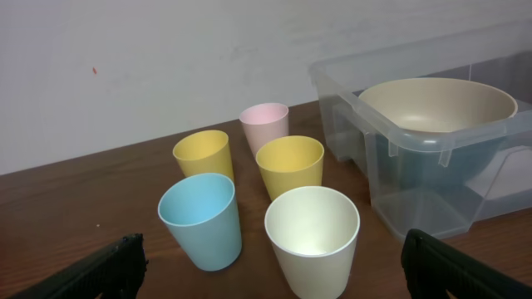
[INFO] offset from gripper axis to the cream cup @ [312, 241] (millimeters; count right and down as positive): [+47, +135]
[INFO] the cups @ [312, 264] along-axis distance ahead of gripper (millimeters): 70
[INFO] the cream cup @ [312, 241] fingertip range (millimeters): 199
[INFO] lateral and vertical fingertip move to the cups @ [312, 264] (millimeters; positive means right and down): [+34, +90]
